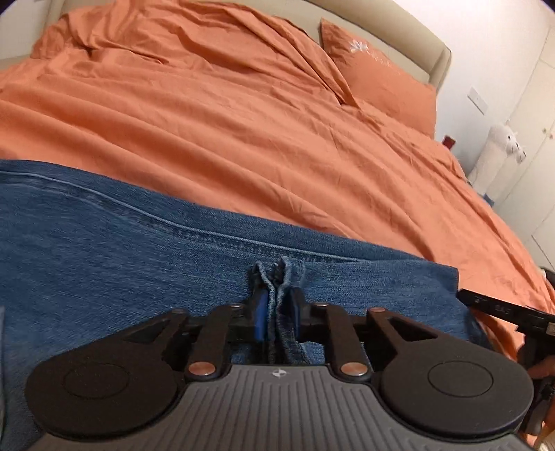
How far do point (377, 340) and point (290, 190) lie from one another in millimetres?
213

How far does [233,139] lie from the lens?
0.31m

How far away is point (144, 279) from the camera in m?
0.13

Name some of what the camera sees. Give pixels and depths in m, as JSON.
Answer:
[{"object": "pillow", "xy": [381, 83], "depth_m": 0.825}, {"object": "jeans", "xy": [138, 263], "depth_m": 0.130}, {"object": "orange duvet", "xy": [277, 138], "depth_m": 0.337}]

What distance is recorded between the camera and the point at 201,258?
0.494 feet

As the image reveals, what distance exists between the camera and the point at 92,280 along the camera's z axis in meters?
0.11

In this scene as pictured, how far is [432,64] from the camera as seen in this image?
103.0cm

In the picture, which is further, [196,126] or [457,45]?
[457,45]

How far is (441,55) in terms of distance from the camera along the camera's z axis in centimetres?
98.6

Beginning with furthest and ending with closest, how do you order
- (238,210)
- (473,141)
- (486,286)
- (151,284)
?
1. (473,141)
2. (486,286)
3. (238,210)
4. (151,284)

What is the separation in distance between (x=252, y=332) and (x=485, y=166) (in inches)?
76.34

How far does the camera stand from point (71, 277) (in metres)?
0.10

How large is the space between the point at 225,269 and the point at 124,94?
0.31m

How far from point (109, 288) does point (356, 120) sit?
625 millimetres

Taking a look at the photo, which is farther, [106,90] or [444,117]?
[444,117]

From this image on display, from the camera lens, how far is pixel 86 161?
0.18 metres

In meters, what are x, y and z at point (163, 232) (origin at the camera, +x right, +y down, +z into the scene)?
(-0.071, 0.001, 0.147)

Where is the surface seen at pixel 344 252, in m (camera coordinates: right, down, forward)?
(0.046, 0.015, 0.182)
